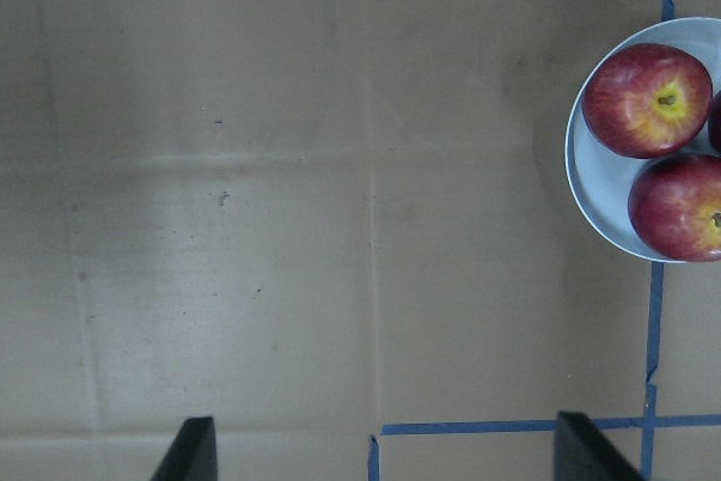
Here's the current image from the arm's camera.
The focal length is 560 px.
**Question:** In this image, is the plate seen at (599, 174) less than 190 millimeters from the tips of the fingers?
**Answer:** no

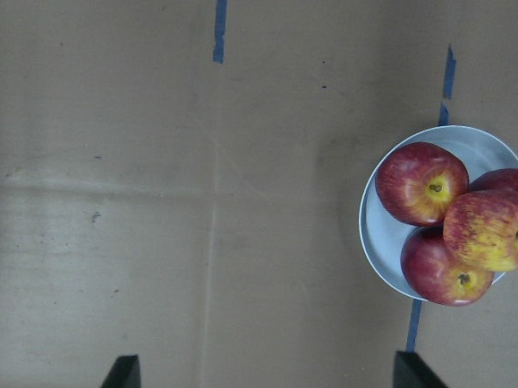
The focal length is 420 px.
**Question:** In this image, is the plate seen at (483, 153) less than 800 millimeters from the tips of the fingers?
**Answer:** yes

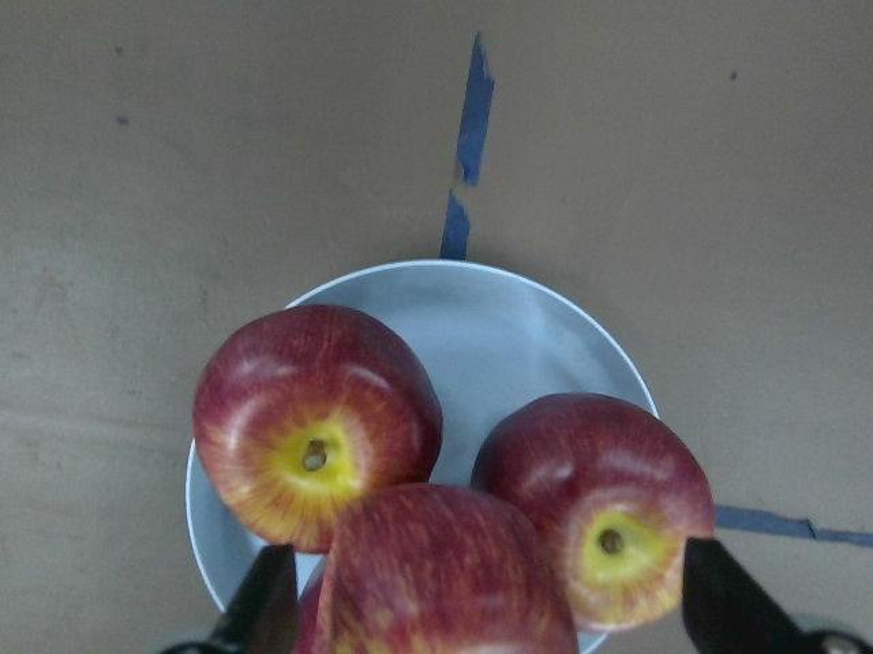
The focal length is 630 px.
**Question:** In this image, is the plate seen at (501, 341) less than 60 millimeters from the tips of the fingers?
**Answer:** no

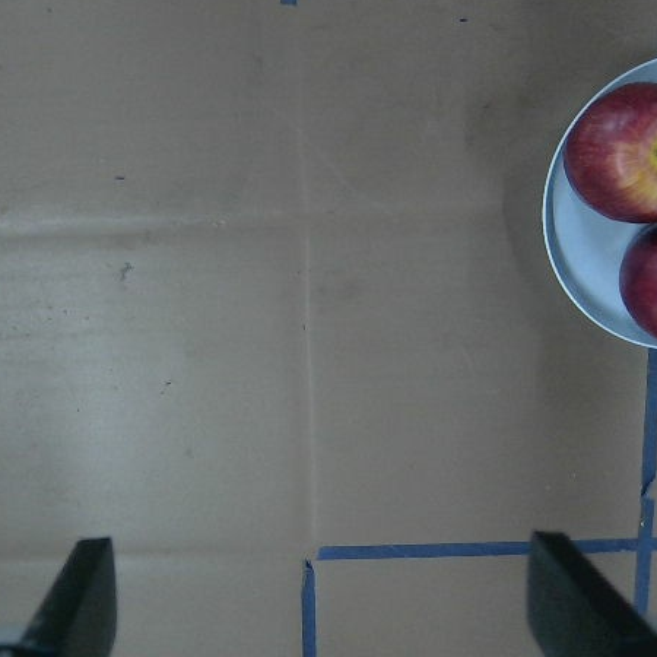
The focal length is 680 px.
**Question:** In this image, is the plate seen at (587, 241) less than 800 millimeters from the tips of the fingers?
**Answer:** yes

